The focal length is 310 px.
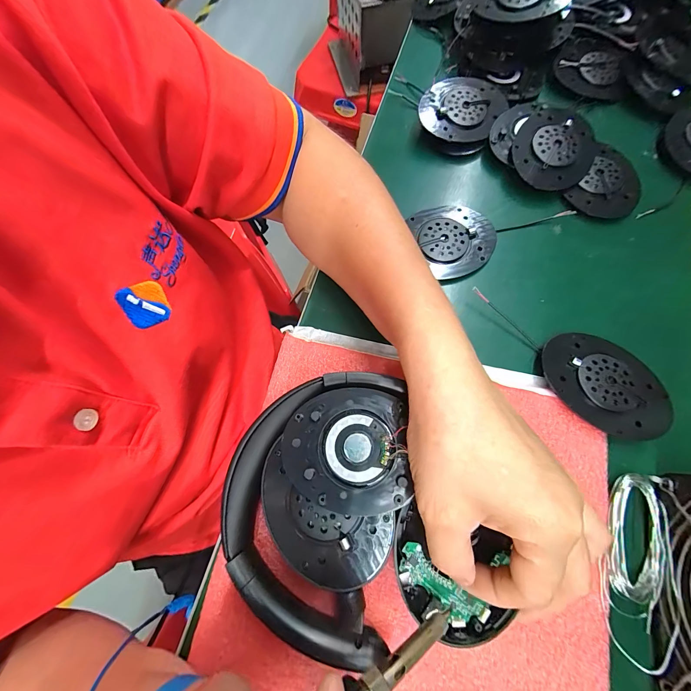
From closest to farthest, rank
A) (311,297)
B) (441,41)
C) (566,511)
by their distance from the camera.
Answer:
1. (566,511)
2. (311,297)
3. (441,41)

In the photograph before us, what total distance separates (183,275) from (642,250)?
36.0 centimetres

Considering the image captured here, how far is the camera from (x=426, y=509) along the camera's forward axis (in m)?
0.142

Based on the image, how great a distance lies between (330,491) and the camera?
6.95 inches

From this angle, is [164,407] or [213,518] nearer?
[164,407]

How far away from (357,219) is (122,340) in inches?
6.04

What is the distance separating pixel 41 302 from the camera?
0.141 meters

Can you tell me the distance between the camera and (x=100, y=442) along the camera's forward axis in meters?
0.181

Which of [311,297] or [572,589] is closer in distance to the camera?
[572,589]

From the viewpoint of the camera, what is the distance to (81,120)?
136 mm

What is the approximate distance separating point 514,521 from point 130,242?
228 mm

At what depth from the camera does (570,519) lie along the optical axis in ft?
0.410

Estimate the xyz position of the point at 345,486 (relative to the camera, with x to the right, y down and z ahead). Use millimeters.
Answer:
(0, 80, 176)

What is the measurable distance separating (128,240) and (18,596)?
0.687 ft

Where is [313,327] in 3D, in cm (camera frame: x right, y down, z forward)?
(-2.6, -1.4, 25.1)

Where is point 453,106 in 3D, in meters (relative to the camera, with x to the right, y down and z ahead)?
(0.099, -0.221, 0.288)

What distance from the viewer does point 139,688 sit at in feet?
0.530

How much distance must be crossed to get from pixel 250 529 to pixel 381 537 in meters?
0.078

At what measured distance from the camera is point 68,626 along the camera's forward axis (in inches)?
8.29

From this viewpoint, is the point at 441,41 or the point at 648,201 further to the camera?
the point at 441,41

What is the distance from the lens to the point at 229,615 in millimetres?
190

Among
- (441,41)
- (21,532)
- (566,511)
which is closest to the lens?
(566,511)

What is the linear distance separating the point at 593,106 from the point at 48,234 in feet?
1.484
